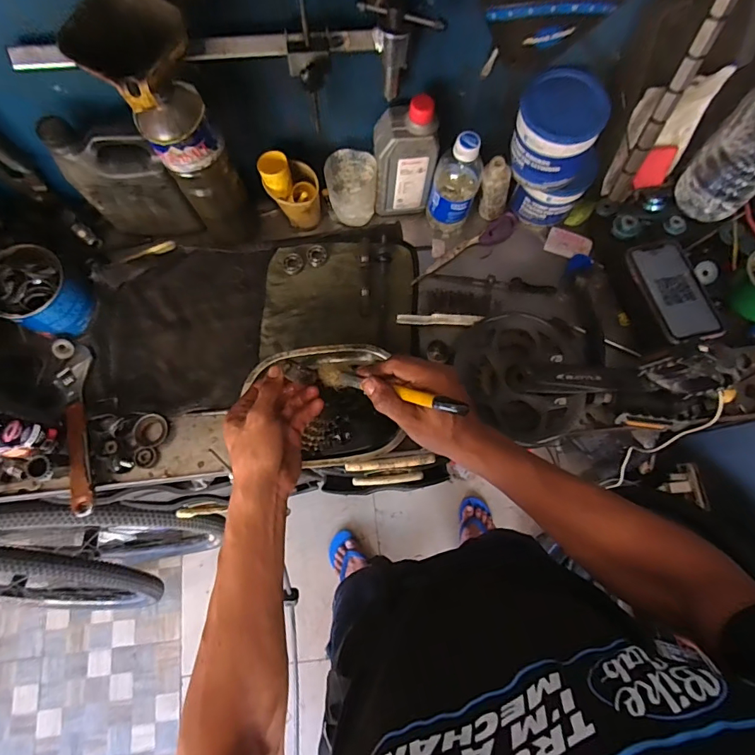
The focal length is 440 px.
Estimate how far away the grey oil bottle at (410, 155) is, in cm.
60.8
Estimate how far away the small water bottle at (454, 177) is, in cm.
61.7
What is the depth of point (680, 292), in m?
0.59
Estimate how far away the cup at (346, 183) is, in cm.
64.3
